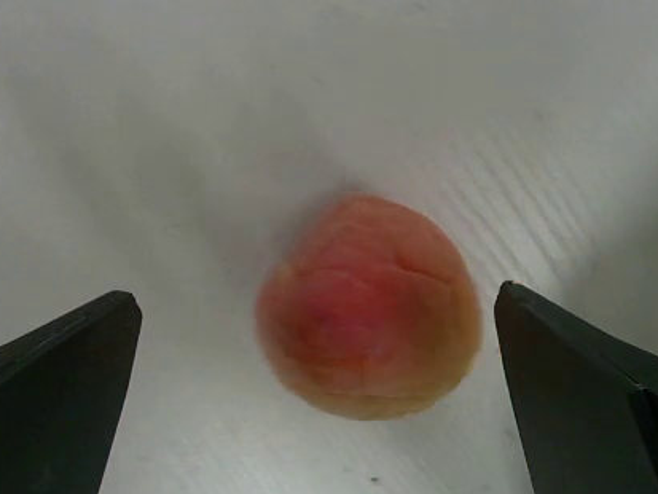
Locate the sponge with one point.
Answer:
no sponge visible
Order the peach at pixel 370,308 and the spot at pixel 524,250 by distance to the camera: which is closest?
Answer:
the peach at pixel 370,308
